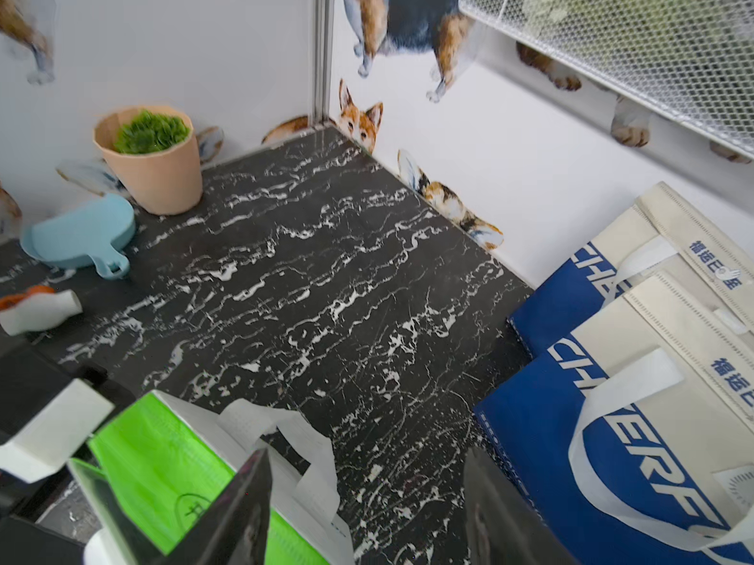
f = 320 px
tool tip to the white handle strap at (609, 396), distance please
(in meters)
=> 0.27 metres
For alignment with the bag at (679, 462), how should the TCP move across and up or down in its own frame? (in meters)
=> right by 0.24 metres; down by 0.14 metres
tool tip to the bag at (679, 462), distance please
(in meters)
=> 0.30 metres
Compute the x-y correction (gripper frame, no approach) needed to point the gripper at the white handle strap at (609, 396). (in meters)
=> right by 0.20 metres; down by 0.11 metres
